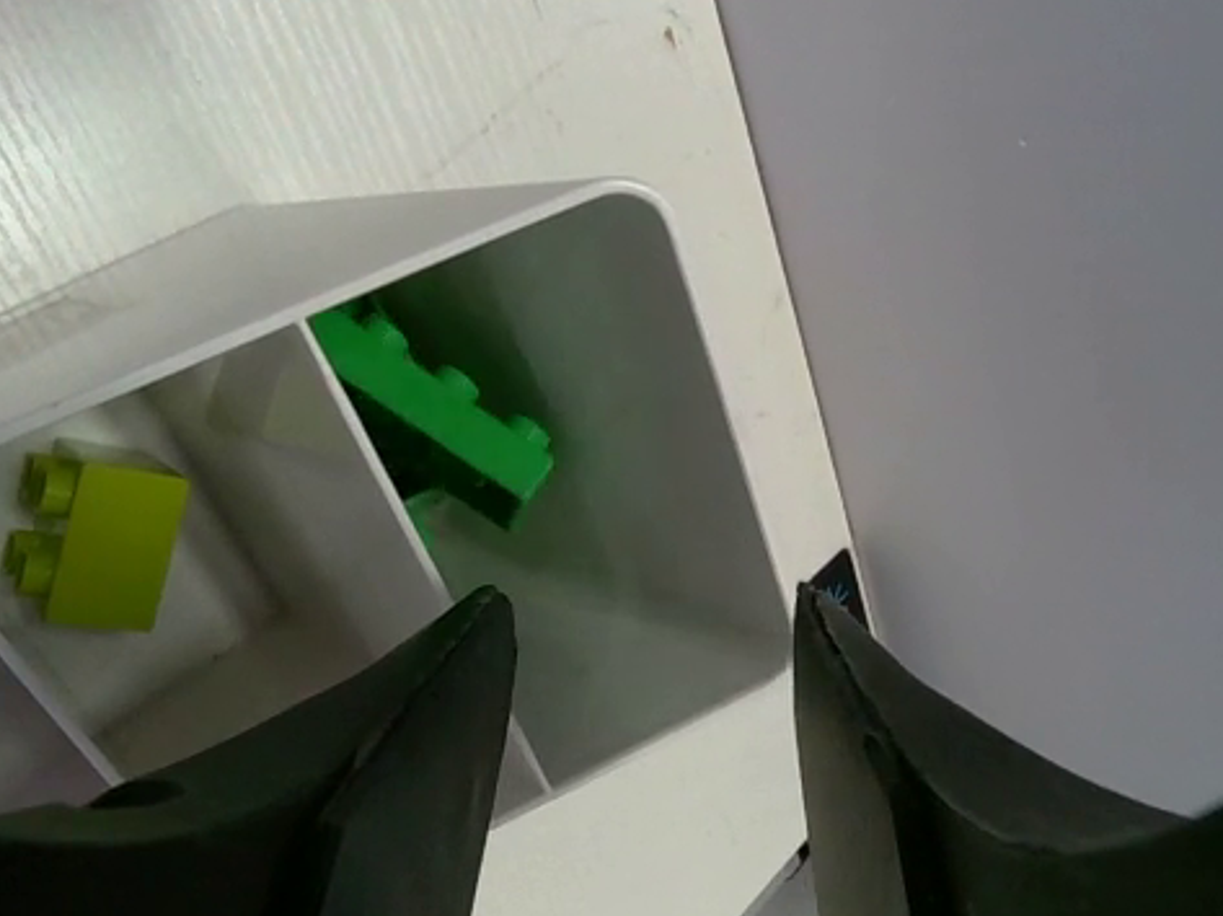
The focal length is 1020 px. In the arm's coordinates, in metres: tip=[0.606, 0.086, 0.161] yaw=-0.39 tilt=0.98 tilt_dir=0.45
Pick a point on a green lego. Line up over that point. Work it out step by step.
Green lego: at (109, 505)
Going straight down, the gripper lands at: (261, 468)
Offset right in the picture ~ -0.043 m
Offset up in the picture ~ 0.003 m
Picture right, in the arm's axes = (cos(yaw), sin(yaw)) = (cos(-0.39), sin(-0.39)) = (0.925, -0.380)
Picture up, in the arm's axes = (-sin(yaw), cos(yaw)) = (0.380, 0.925)
Move = offset right * picture right + offset up * picture up = -0.043 * (0.925, -0.380) + 0.003 * (0.380, 0.925) = (-0.039, 0.019) m
New position = tip + move = (0.606, 0.086) + (-0.039, 0.019) = (0.567, 0.105) m
Distance to move = sqrt((-0.039)**2 + 0.019**2) = 0.043 m
Lined up already (within 0.02 m)? 0.043 >= 0.02, so no
